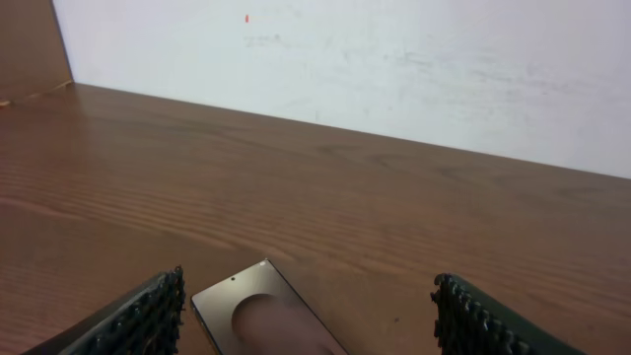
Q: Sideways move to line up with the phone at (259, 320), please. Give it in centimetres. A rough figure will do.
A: Compared with the fingertips, the phone at (259, 320) sits off to the side by 5 cm left.
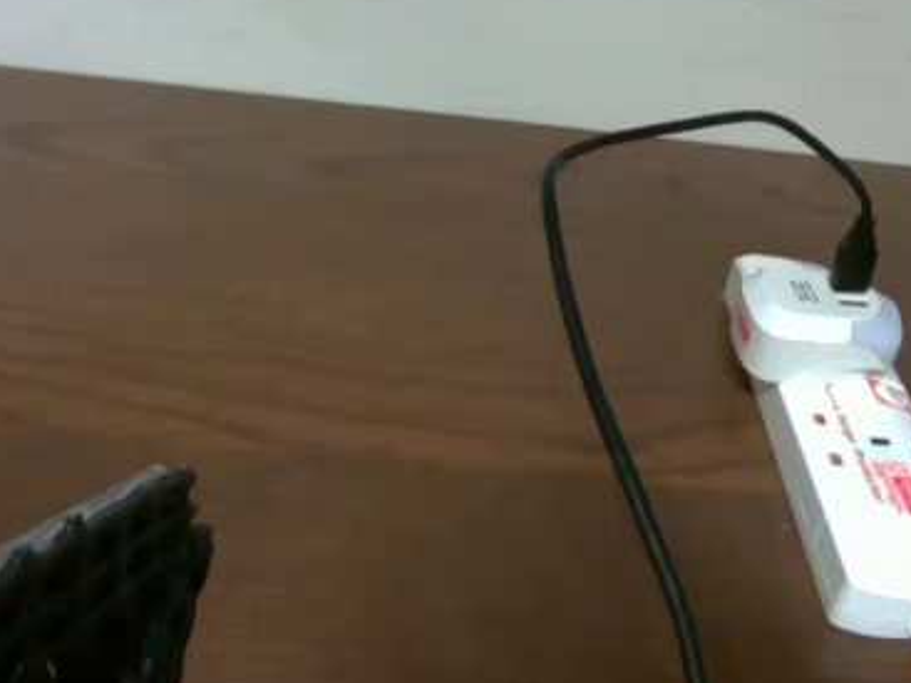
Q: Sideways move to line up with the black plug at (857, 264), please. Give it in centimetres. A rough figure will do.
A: Compared with the fingertips, the black plug at (857, 264) sits off to the side by 13 cm right.
